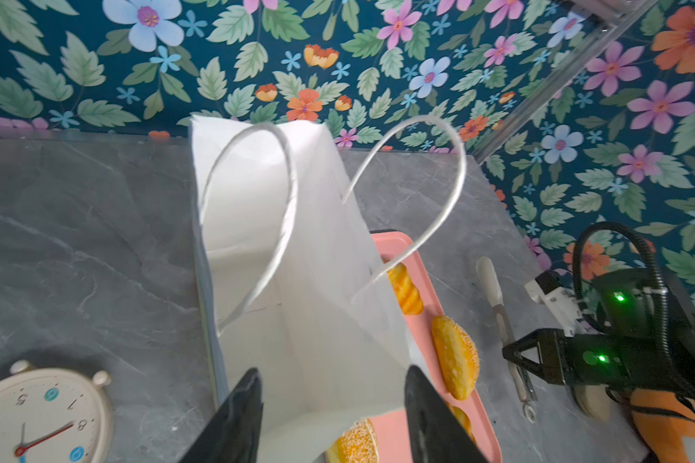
Operator: Wider than 3.2 cm? I mean the bread at (457,354). Reply YES or NO.
Robot: YES.
Operator: What's the z-distance of the round clock at (35,426) from the camera, in centimetres? A rough figure will do.
Robot: Around 26 cm.
Operator: Along the viewing direction, how far away is the pink tray at (391,242), in centimetres? A rough figure will do.
Robot: Around 57 cm.
Operator: Tell me how far into the scene the bread at (457,354) sits, measured from the camera. (in centimetres) A rough figure will do.
Robot: Around 44 cm.
